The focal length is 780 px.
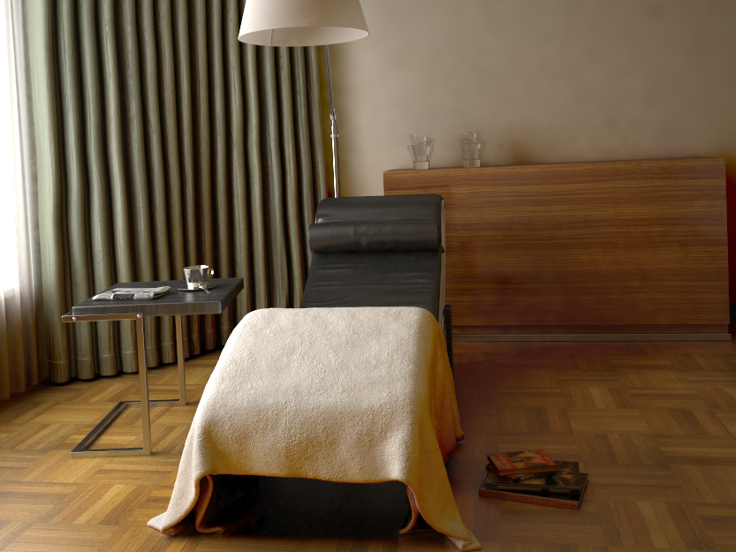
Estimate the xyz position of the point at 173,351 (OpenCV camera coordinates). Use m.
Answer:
(-0.95, 0.36, 3.87)

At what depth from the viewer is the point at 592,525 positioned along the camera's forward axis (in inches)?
85.2

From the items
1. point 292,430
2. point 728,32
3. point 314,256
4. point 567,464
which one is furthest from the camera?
point 728,32

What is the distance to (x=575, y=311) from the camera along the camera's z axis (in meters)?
4.01

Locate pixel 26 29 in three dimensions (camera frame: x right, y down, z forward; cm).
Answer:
(-155, -111, 339)

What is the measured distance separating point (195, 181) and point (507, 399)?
74.7 inches

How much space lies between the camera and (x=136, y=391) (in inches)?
137

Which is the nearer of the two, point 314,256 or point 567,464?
point 567,464

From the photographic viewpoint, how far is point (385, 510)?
2.29 m

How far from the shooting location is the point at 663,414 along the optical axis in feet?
9.70

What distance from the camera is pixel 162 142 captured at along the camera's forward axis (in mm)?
3800

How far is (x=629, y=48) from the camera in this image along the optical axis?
416cm

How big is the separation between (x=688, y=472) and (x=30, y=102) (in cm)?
301

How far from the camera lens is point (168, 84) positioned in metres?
3.72

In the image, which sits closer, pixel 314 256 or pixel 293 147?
pixel 314 256

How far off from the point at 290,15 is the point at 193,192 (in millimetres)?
1680

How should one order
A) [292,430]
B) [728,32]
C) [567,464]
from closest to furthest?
[292,430]
[567,464]
[728,32]

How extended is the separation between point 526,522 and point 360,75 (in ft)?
9.49

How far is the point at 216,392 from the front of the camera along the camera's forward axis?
85.0 inches

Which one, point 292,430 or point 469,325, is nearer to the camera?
point 292,430

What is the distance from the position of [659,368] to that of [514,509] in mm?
1542

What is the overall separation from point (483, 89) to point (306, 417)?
2.76 meters

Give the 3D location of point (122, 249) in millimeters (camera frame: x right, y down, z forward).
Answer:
(-1153, -124, 3648)
